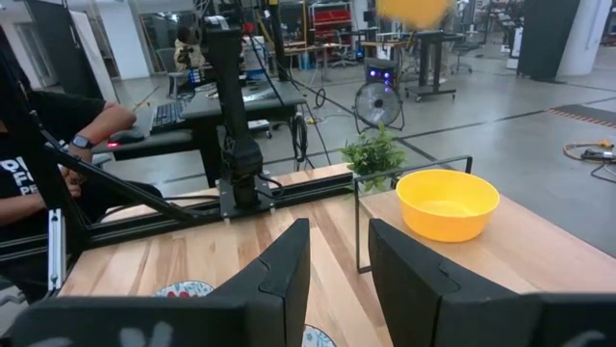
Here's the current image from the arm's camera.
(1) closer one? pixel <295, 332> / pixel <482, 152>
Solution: pixel <295, 332>
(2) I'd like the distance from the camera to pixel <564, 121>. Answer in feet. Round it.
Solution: about 12 ft
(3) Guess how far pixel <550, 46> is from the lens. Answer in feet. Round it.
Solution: about 17 ft
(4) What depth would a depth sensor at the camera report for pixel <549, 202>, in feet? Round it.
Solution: about 7 ft
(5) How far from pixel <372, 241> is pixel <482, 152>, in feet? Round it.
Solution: about 11 ft
